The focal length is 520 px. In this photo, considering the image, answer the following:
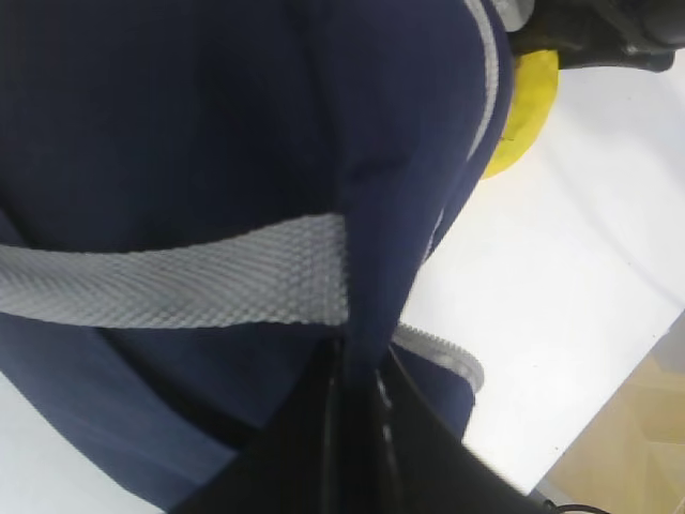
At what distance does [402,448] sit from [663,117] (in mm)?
432

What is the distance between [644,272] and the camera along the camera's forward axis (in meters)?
0.390

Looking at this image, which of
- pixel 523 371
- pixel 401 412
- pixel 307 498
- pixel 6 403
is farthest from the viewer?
pixel 523 371

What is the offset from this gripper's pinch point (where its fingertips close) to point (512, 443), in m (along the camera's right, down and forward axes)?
(0.106, 0.098, 0.217)

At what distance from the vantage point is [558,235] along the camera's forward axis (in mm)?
366

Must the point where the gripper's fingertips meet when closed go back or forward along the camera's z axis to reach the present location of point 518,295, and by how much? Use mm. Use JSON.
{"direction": "forward", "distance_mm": 230}

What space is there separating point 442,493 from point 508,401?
300mm

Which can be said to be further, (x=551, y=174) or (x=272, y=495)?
(x=551, y=174)

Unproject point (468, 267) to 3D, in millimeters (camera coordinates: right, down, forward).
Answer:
(81, 18, 339)

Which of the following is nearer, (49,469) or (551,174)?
(49,469)

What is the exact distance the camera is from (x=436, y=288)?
0.329m

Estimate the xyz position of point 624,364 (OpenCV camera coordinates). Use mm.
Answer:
(199, 88, 375)

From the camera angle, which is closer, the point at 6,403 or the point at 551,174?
the point at 6,403

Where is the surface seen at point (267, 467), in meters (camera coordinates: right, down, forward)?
(-0.010, 0.030, 0.071)

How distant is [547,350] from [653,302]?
10.2cm

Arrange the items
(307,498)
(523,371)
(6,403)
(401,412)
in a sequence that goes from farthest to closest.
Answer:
(523,371) > (6,403) > (401,412) > (307,498)

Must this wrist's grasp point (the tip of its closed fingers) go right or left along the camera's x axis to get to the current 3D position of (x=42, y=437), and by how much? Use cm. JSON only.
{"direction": "left", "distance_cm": 14.1}

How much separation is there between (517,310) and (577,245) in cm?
6.9

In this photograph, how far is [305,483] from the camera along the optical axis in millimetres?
67

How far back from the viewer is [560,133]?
0.375m

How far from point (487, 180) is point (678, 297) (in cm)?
18.3

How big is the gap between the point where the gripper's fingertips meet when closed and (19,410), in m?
0.199

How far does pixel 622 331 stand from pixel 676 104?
7.43 inches

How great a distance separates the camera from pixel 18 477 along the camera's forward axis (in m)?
0.240

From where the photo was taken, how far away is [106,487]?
25.3cm

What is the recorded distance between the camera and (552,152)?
1.217ft

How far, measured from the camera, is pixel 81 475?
0.249 meters
